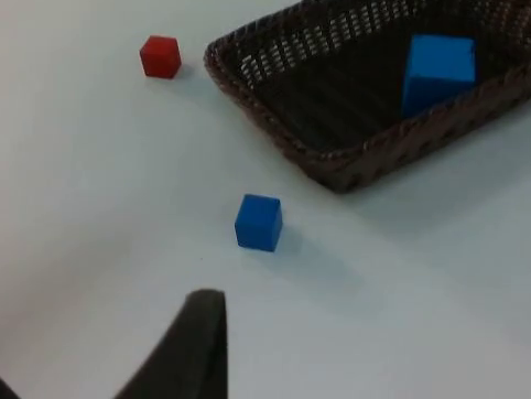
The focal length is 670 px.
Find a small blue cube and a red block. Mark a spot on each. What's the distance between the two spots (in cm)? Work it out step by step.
Small blue cube: at (259, 222), depth ≈ 48.7 cm
Red block: at (161, 60), depth ≈ 64.1 cm
Offset across the image ≈ 16.7 cm
Depth offset = 64.1 - 48.7 = 15.4 cm
Distance = sqrt(offset across the image^2 + depth offset^2) = sqrt(16.7^2 + 15.4^2) = 22.7 cm
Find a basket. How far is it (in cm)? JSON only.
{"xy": [315, 71], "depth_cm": 62.7}
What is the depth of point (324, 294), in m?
0.474
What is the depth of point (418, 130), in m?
0.484
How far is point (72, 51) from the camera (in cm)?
69.6
